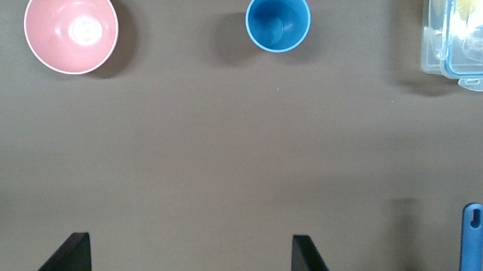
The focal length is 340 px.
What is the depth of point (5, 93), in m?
0.551
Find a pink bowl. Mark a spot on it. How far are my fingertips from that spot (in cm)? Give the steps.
Where the fingertips would meet: at (194, 242), depth ≈ 16.4 cm
Pink bowl: at (70, 17), depth ≈ 52.6 cm
Ahead = object depth − fingertip depth = 52.6 − 16.4 = 36.2 cm
Right of the fingertips ≈ -21.6 cm
Down from the fingertips ≈ -21.6 cm
Total distance = √(ahead² + right² + down²) = √(36.2² + (-21.6)² + (-21.6)²) = 47.4 cm
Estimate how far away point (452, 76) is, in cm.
47.7
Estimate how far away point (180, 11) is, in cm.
53.5
